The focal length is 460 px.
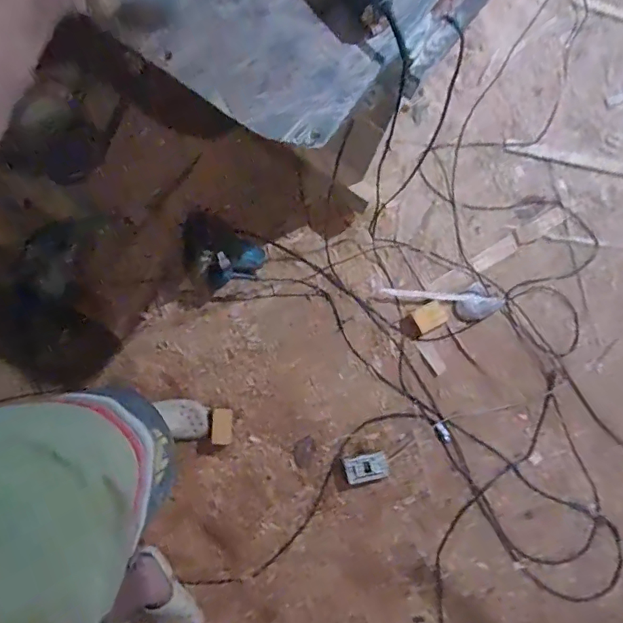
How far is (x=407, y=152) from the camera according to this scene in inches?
57.40

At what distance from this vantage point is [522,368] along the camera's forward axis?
4.551 feet

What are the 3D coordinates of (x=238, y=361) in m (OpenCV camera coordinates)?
(-0.222, 0.150, 1.344)

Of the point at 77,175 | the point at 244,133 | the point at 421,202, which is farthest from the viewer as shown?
the point at 421,202

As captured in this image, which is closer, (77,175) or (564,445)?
(77,175)

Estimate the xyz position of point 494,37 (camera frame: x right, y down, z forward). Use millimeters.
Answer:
(622, -943, 1644)

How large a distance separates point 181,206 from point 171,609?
112.0 cm

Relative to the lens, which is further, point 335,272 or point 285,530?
point 335,272

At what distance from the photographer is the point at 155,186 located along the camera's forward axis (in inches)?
51.94

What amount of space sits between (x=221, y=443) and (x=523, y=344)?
93.2 centimetres

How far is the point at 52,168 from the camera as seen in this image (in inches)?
43.07

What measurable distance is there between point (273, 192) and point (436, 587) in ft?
3.988

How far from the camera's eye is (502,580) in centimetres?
128.3

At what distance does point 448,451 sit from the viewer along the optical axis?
4.405 ft

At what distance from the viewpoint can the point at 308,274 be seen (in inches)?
55.64

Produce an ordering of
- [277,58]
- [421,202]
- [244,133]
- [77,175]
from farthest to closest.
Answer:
[421,202] → [244,133] → [77,175] → [277,58]

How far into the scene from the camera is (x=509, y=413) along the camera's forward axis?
1366mm

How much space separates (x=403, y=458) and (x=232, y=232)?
0.835 metres

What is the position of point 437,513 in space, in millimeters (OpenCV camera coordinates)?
(350, 576, 1308)

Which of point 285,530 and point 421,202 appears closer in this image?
point 285,530

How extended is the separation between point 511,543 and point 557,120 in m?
1.331

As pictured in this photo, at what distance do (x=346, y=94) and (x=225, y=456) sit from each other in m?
0.980

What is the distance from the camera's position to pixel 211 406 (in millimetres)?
1292
